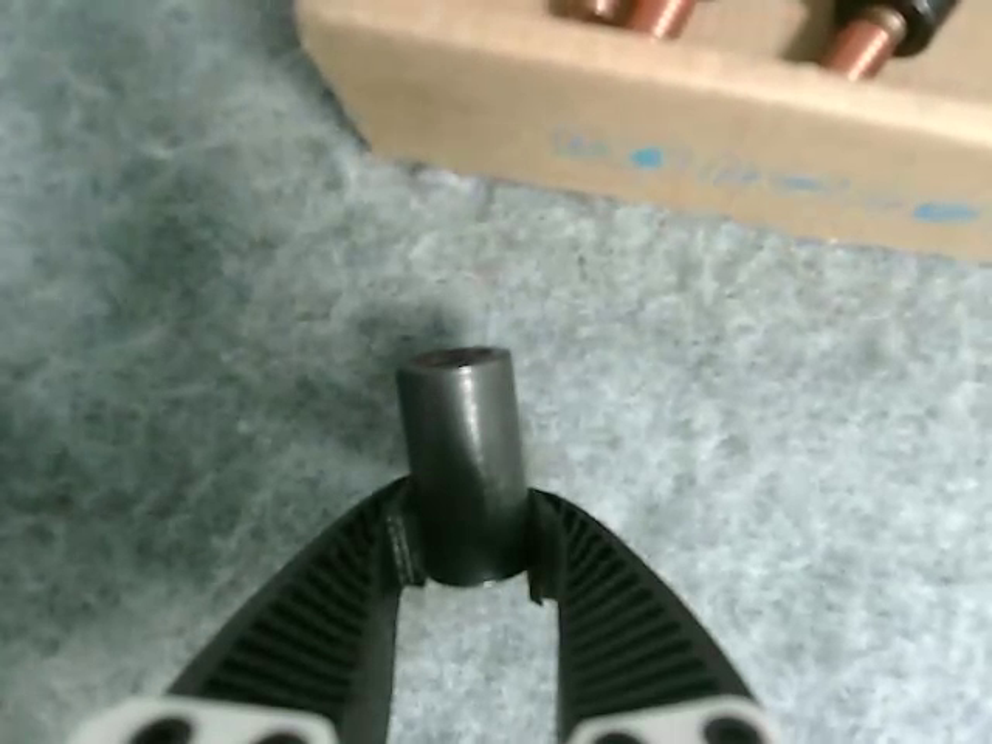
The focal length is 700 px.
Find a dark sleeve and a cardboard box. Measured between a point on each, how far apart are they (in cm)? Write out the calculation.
Dark sleeve: pixel (459, 448), depth ≈ 10.5 cm
Cardboard box: pixel (696, 123), depth ≈ 9.0 cm
Difference across the image ≈ 5.4 cm
Depth difference = 10.5 − 9.0 = 1.5 cm
Total distance = √(difference across the image² + depth difference²) = √(5.4² + 1.5²) = 5.6 cm
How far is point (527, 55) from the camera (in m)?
0.081
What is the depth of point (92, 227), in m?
0.128
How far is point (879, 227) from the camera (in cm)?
11.7
